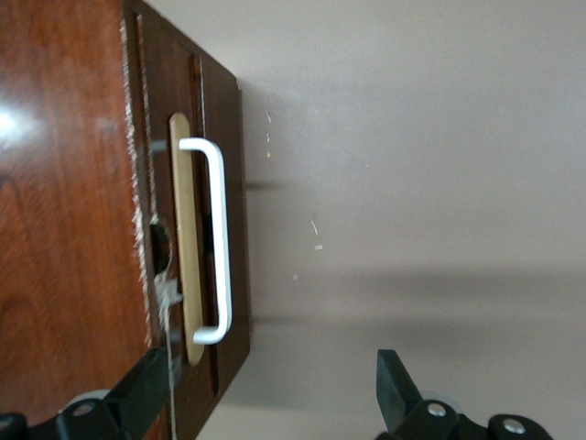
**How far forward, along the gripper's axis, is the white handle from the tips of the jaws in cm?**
about 12.2cm

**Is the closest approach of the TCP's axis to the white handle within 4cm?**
no

